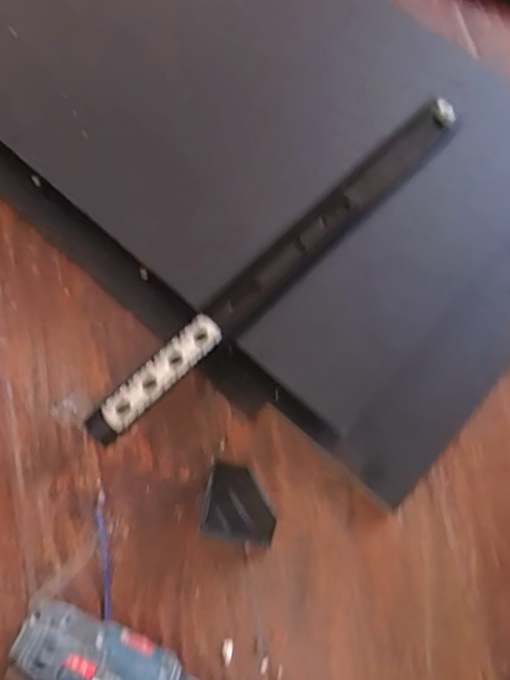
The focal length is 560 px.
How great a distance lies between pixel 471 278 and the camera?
45.6 cm

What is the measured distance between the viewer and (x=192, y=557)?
44.0cm

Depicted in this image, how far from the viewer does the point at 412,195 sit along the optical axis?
457 millimetres

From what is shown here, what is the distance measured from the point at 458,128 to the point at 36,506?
467 millimetres

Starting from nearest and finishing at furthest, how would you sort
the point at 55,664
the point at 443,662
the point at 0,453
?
the point at 55,664, the point at 443,662, the point at 0,453

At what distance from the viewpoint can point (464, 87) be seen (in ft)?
1.592

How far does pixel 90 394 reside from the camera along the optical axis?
47.4 centimetres

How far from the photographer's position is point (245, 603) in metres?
0.432

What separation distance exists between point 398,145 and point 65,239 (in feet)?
0.980

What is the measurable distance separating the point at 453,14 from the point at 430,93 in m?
0.160

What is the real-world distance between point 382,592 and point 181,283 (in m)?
0.279

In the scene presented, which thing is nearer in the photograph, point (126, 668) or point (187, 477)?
point (126, 668)

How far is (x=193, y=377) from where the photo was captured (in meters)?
0.474

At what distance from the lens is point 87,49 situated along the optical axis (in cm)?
51.6

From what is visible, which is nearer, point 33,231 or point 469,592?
point 469,592

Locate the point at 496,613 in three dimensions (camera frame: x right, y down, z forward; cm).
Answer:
(18.0, 20.4, 42.4)

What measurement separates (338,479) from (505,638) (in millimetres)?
164

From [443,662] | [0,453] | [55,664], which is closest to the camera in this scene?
[55,664]

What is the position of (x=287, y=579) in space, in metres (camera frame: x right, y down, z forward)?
(0.025, 0.185, 0.435)

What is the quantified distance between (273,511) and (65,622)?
16.8 cm

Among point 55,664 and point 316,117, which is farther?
point 316,117

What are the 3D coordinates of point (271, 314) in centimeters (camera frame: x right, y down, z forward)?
(1.2, -1.9, 42.4)

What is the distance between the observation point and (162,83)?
1.604ft
